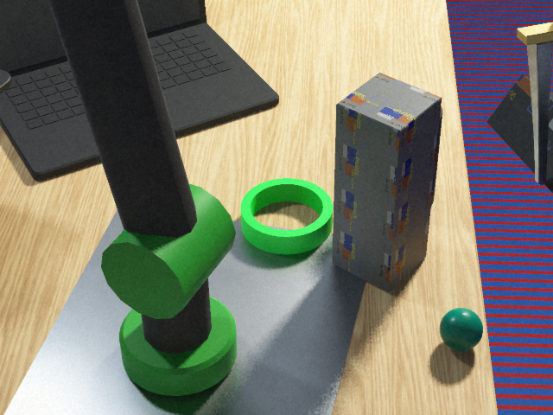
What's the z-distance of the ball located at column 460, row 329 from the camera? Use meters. 0.987 m.
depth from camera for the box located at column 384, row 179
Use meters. 0.993 m.
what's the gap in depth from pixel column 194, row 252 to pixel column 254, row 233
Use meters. 0.221 m.
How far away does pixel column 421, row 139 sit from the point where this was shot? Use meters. 0.990 m.
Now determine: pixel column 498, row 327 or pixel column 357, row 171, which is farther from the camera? Pixel column 498, row 327.
